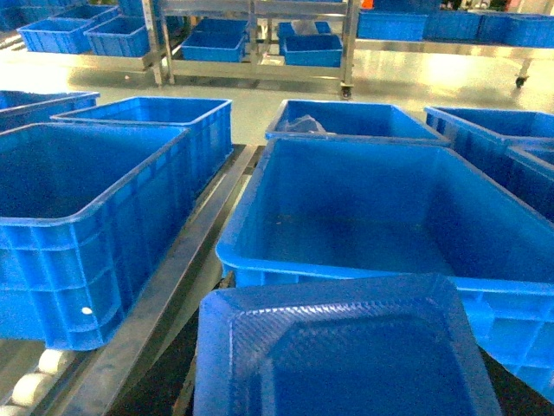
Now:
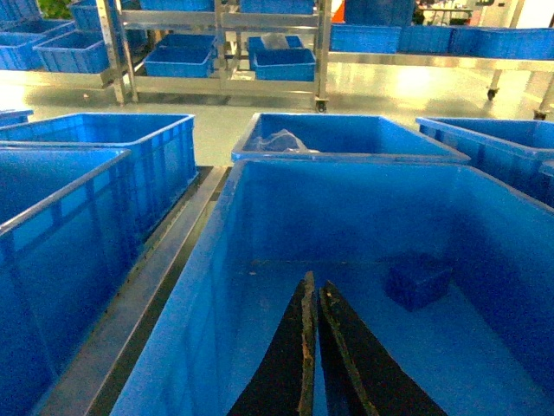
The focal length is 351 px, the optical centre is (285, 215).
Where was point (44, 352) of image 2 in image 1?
[146, 256]
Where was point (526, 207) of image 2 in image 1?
[474, 177]
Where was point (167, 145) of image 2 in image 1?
[212, 125]
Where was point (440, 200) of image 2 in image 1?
[424, 174]
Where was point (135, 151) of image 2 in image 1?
[192, 129]
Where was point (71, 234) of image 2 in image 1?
[159, 184]
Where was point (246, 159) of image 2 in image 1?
[277, 137]
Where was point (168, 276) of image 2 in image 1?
[216, 222]
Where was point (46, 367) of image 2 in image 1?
[147, 265]
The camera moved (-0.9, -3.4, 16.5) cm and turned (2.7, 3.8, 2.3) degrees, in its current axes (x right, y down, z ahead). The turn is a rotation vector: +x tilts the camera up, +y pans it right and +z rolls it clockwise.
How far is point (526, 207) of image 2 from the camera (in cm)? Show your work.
Same point in image 1: (474, 177)
Lens distortion: small
Without the rotation = (474, 177) rotated by (-2.7, -3.8, -2.3) degrees = (443, 188)
Parallax in x = 443 - 526 = -83 px
Pixels from centre = 443 - 285 = 158 px
Depth = (focal length × move right - pixels from centre × move ahead) / parallax = (351 × (-0.9) - 158 × 16.5) / (-83) = (-315.9 - 2607) / (-83) = -2922.9 / (-83) = 35.2 cm
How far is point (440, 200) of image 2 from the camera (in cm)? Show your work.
Same point in image 1: (424, 174)
Lens distortion: small
Without the rotation = (424, 174) rotated by (-2.7, -3.8, -2.3) degrees = (396, 187)
Parallax in x = 396 - 440 = -44 px
Pixels from centre = 396 - 285 = 111 px
Depth = (focal length × move right - pixels from centre × move ahead) / parallax = (351 × (-0.9) - 111 × 16.5) / (-44) = (-315.9 - 1831.5) / (-44) = -2147.4 / (-44) = 48.8 cm
